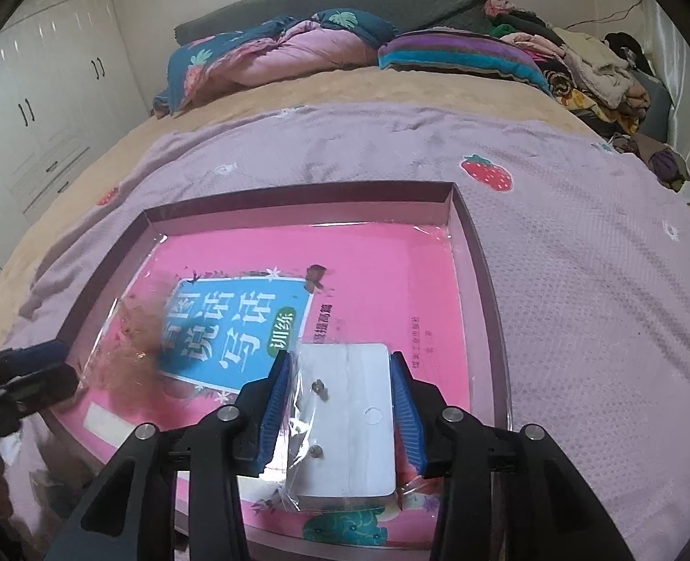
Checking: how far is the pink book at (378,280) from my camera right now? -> 0.186 m
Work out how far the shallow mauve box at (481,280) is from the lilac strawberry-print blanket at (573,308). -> 0.080 m
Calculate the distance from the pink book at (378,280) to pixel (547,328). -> 0.115 m
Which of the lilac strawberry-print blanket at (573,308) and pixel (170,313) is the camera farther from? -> pixel (170,313)
